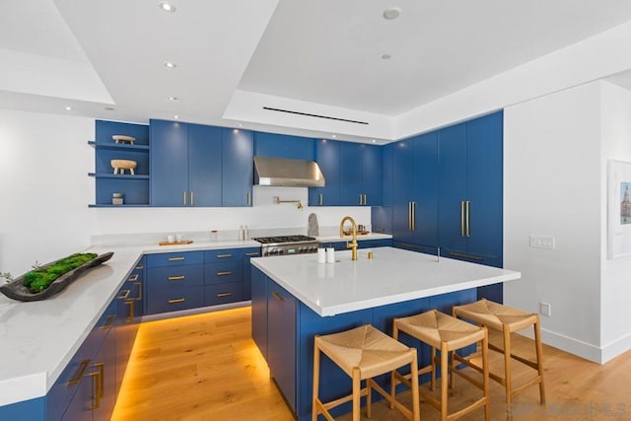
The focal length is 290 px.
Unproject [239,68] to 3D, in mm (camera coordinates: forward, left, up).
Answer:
(2348, 611, 1135)

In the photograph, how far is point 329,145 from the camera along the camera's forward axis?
15.4 feet

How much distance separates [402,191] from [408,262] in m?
2.50

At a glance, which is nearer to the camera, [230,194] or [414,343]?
[414,343]

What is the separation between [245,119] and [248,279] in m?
2.06

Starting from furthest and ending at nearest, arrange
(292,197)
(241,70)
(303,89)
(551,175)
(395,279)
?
(292,197) → (303,89) → (551,175) → (241,70) → (395,279)

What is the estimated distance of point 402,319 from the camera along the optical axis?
6.13 feet

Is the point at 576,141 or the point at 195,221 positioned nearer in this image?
the point at 576,141

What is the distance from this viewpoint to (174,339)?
303cm

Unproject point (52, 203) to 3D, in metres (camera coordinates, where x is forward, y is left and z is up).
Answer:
(3.41, 3.05, 0.08)

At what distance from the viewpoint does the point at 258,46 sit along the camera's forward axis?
2.62m

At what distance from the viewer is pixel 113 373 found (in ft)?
5.88

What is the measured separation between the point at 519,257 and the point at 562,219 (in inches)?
22.6

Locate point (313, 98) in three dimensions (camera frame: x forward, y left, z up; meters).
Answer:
(3.93, 0.03, 1.50)

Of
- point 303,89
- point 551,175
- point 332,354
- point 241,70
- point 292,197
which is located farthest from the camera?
point 292,197

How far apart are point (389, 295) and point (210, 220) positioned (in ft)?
10.7

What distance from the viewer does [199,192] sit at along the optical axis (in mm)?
3887

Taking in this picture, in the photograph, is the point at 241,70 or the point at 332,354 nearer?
the point at 332,354

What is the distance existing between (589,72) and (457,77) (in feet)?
3.67

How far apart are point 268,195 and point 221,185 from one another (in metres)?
0.78

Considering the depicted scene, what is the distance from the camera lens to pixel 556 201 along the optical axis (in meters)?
2.82

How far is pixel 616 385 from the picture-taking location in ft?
7.29

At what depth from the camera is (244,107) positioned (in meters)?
3.67
